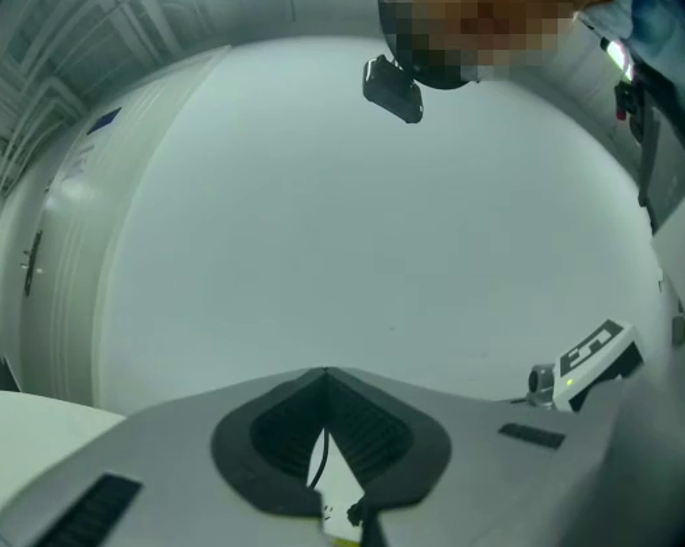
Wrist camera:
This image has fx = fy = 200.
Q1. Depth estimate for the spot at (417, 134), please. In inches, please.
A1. Along the camera's viewing axis, the spot at (417, 134) is 13.5 in out.

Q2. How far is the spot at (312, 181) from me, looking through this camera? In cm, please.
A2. Relative to the camera, the spot at (312, 181) sits at a depth of 33.3 cm.

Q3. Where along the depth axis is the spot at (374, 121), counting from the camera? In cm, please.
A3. The camera is separated from the spot at (374, 121) by 34.5 cm.

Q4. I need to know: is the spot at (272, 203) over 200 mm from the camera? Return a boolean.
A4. true

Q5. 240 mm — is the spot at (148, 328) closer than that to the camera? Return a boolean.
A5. false

